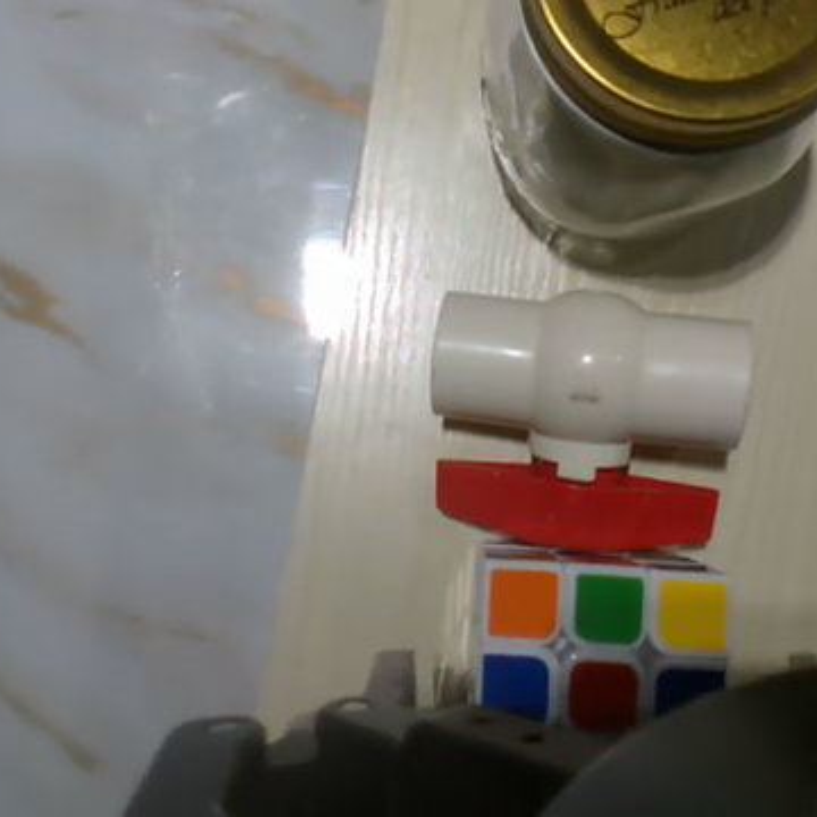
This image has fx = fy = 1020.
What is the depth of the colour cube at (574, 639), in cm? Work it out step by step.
Physical size ≈ 5.4 cm
Edges: (481, 635), (728, 646)
Apparent size = √((728 − 481)² + (646 − 635)²) = 247 px
Distance = focal length × physical size ÷ apparent size = 1020 × 5.4 ÷ 247 = 22.3 cm
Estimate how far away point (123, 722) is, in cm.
40.3
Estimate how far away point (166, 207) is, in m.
0.41
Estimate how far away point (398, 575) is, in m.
0.28
